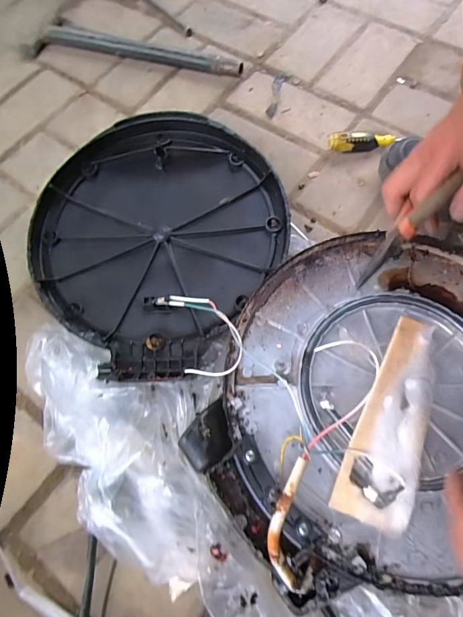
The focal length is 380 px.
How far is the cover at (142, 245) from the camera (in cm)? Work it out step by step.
Edge pixels: (161, 111), (161, 380)
Physical size ≈ 33.4 cm
Size in the image = 380 - 111 = 269 px
Distance from the camera = focal length · physical size / size in the image = 380 · 33.4 / 269 = 47.2 cm
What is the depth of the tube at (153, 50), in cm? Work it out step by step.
Edge pixels: (44, 32), (242, 69)
Physical size ≈ 33.3 cm
Size in the image = √((242 - 44)² + (69 - 32)²) = 201 px
Distance from the camera = focal length · physical size / size in the image = 380 · 33.3 / 201 = 63.0 cm
